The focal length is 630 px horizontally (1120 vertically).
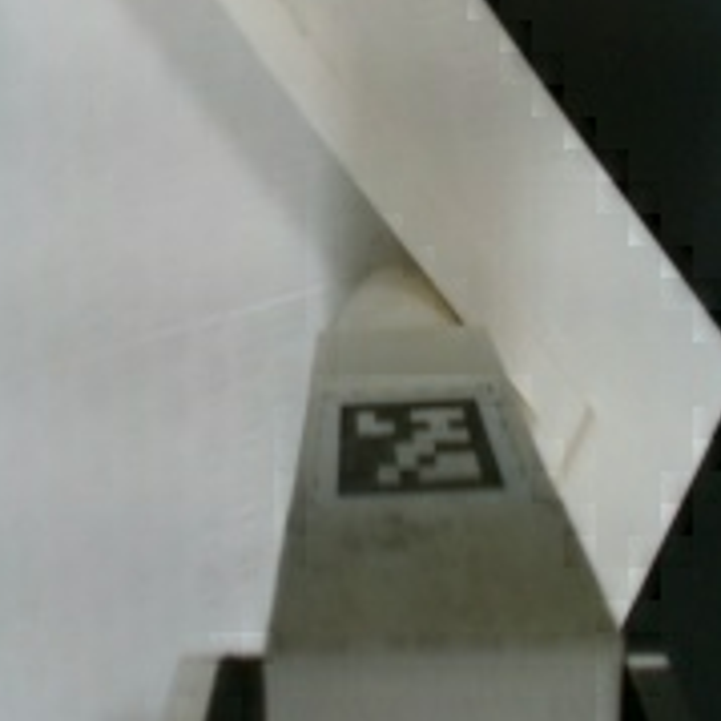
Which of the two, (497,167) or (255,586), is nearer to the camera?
(497,167)

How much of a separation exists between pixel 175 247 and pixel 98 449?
0.034 m

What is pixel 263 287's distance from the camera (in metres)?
0.144

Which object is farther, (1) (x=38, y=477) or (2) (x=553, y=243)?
(1) (x=38, y=477)

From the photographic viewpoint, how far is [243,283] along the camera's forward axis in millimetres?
144

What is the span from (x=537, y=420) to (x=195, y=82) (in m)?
0.082

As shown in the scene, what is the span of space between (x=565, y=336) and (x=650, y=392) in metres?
0.017

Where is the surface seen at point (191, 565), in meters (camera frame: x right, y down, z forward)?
(-0.041, 0.028, 0.155)

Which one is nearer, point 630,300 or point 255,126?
point 630,300

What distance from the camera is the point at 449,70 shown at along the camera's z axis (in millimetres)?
111

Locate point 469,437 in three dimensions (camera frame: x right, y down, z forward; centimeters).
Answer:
(1.5, 0.6, 8.5)

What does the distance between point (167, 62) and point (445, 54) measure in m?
0.063

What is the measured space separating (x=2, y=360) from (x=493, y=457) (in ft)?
0.395

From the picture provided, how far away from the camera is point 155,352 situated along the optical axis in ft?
0.483

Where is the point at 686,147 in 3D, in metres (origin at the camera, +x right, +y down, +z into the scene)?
(0.071, -0.026, 0.137)

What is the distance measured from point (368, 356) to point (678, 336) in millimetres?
59

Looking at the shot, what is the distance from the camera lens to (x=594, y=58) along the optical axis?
0.135 metres

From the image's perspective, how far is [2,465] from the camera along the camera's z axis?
0.501 ft

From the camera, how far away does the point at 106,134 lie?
14.0 centimetres

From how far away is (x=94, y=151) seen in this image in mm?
141

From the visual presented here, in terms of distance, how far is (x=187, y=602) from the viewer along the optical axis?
156 millimetres
